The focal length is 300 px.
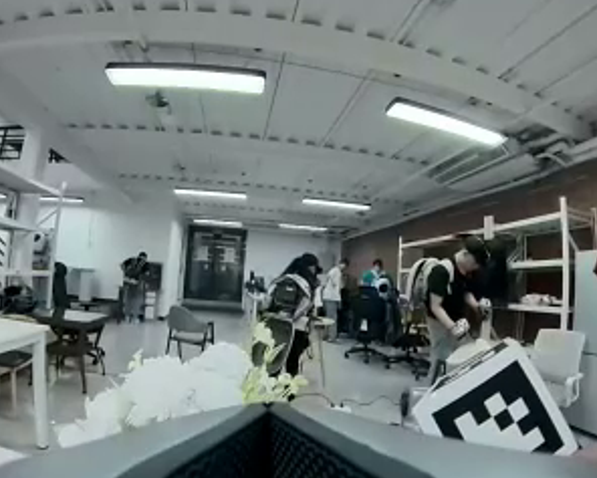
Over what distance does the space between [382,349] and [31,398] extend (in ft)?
15.547

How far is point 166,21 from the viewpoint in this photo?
1.760m

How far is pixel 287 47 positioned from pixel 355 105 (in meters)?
1.298

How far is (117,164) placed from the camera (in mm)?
4656

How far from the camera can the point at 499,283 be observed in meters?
2.898

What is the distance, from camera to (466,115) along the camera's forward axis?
2.939 m

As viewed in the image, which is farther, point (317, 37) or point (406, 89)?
point (406, 89)

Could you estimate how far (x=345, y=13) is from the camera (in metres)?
1.858

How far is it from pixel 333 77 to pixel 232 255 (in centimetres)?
337.2

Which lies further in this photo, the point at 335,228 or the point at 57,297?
the point at 335,228

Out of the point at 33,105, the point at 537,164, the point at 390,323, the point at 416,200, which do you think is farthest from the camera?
the point at 416,200

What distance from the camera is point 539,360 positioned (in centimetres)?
240.5

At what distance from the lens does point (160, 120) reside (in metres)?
3.351

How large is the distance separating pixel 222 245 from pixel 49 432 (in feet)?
12.777

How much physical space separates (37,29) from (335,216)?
4648 mm

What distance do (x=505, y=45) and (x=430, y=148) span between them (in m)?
1.909

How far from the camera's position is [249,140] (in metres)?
3.852

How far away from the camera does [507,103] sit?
2.345 metres

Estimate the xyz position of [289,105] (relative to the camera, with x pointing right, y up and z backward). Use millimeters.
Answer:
(-81, 1414, -3114)

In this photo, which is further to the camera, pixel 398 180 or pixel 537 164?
pixel 398 180

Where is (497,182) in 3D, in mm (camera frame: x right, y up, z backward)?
(2940, 860, -4140)

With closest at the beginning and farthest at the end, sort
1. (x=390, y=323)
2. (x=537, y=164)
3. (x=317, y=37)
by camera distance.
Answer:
(x=317, y=37)
(x=537, y=164)
(x=390, y=323)

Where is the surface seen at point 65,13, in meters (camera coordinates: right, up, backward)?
(-1.641, 1.698, -1.585)
